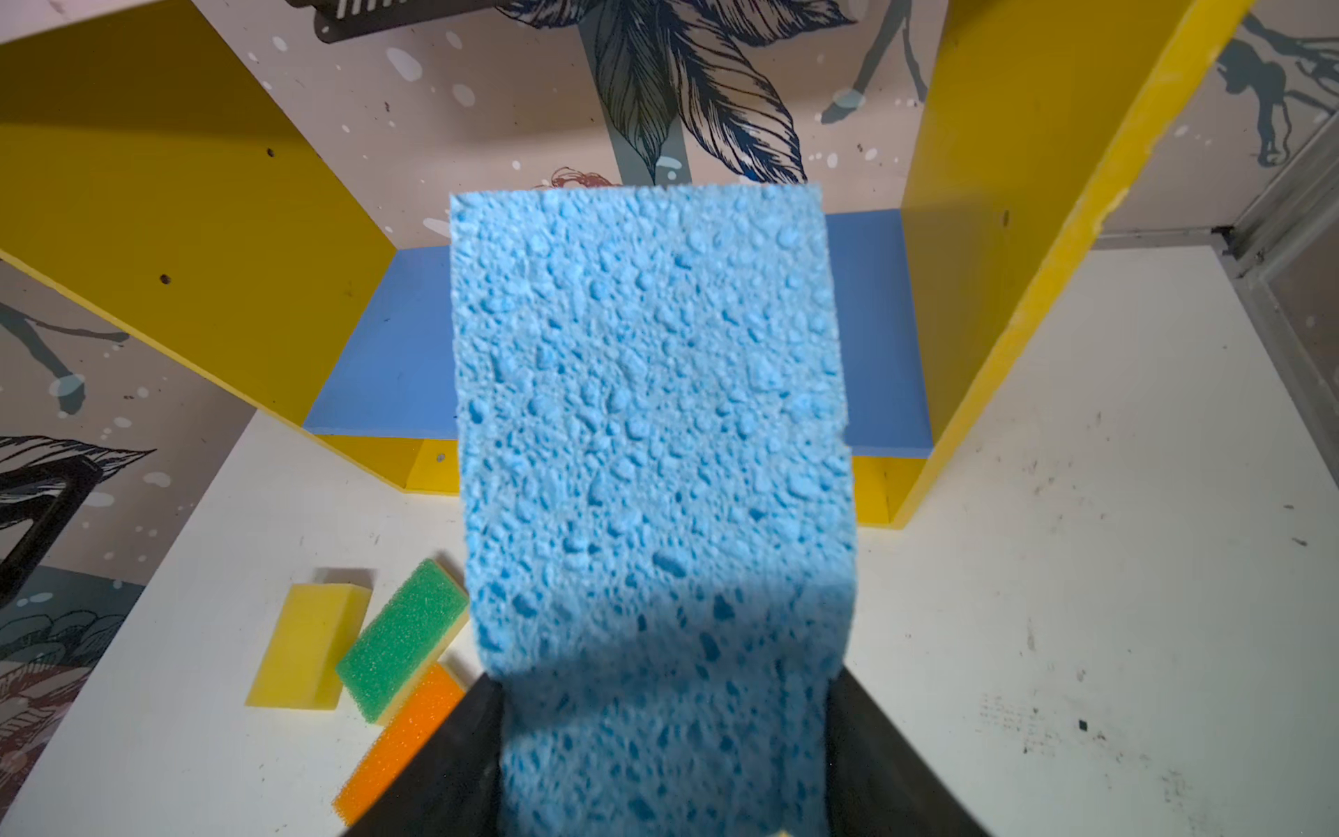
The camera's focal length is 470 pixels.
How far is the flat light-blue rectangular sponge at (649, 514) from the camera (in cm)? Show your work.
Real size: about 6.7 cm
Opposite edges: (464, 524), (854, 504)
Apparent size = sqrt((854 - 464)^2 + (524 - 504)^2) = 391 px
Depth = focal length * real size / apparent size = 470 * 6.7 / 391 = 8.1 cm
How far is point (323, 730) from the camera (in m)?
0.419
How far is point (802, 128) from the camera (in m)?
0.490
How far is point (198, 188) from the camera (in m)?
0.331
